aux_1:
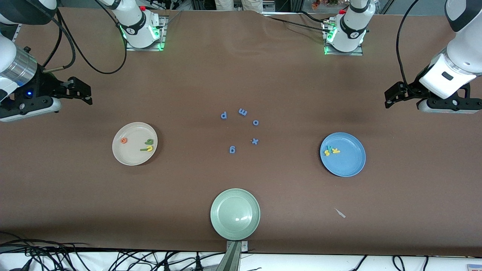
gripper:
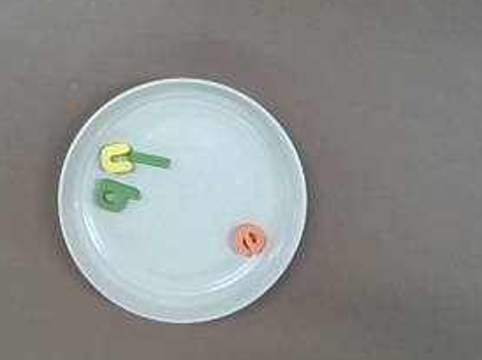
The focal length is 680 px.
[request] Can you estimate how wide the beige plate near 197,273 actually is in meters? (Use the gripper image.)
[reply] 0.199
